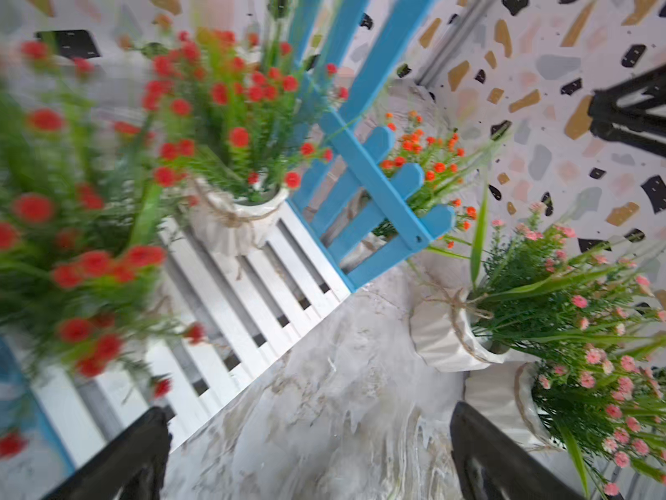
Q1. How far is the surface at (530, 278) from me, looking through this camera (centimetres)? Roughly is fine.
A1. 27 centimetres.

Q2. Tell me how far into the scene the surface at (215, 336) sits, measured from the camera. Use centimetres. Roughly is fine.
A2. Maybe 25 centimetres.

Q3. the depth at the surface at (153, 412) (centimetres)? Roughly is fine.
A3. I'd say 8 centimetres.

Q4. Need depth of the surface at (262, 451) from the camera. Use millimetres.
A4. 241 millimetres or so.

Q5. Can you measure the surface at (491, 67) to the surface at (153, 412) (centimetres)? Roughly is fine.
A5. That's roughly 73 centimetres.

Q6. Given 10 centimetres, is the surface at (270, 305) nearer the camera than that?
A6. no

